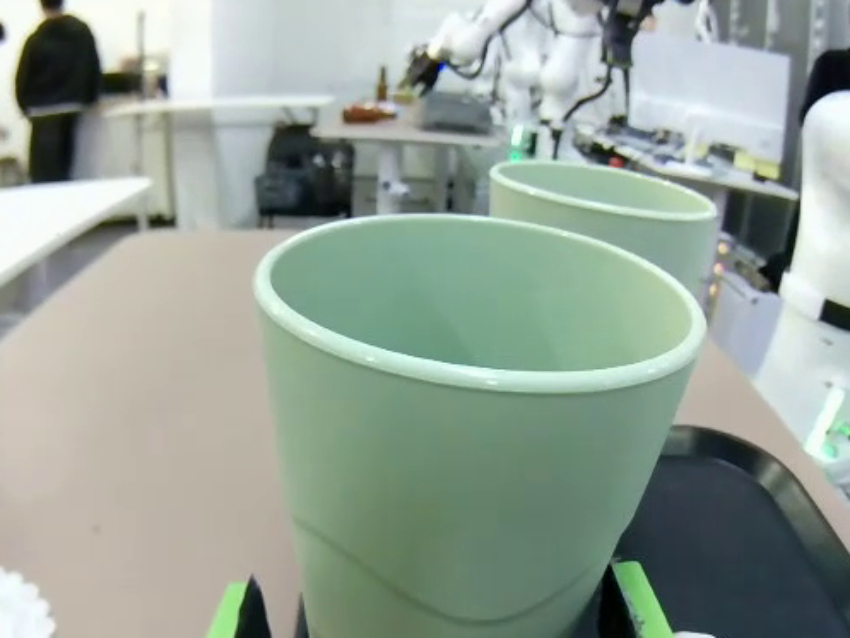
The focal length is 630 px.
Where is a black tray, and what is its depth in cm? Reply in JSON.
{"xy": [743, 560], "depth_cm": 26.3}
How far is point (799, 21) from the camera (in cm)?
297.3
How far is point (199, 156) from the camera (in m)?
3.38
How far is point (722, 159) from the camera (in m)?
1.86
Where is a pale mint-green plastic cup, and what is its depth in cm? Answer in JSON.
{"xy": [478, 377], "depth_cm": 8.2}
